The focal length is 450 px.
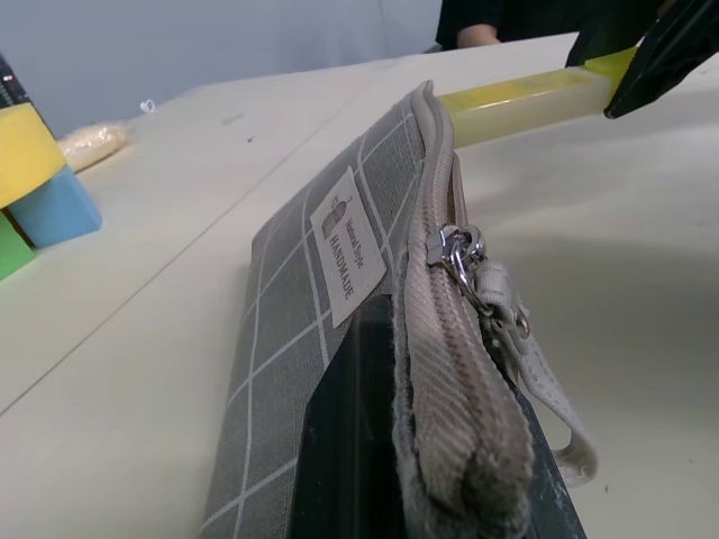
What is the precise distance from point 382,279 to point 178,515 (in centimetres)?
10.1

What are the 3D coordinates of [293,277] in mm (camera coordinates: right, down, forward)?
(-24, 3, 162)

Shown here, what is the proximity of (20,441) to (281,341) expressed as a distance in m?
0.13

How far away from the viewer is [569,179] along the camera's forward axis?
25.9 cm

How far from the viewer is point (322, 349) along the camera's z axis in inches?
4.95

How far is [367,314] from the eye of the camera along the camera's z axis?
76mm

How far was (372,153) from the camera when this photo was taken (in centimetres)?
14.7

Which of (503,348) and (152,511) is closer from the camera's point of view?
(503,348)

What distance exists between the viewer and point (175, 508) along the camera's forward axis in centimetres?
14.1

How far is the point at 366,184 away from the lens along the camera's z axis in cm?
14.1

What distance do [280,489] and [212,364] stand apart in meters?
0.09

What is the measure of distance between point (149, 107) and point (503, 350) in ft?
2.55

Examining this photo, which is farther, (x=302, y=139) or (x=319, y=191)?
(x=302, y=139)

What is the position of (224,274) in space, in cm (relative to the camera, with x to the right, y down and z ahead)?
(-7.8, 0.3, 25.8)

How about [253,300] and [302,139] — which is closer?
[253,300]

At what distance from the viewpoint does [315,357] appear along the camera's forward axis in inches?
5.01

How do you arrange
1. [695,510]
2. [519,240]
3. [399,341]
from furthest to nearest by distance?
[519,240] > [695,510] > [399,341]

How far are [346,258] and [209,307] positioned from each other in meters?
0.13

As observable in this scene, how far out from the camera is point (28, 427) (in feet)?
0.63

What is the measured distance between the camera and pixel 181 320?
231 millimetres

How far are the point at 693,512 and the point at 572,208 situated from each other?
15.7 centimetres

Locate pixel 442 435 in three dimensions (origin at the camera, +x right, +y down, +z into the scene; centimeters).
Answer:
(1.0, 2.1, 5.6)

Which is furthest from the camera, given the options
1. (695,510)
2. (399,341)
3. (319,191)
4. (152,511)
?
(319,191)
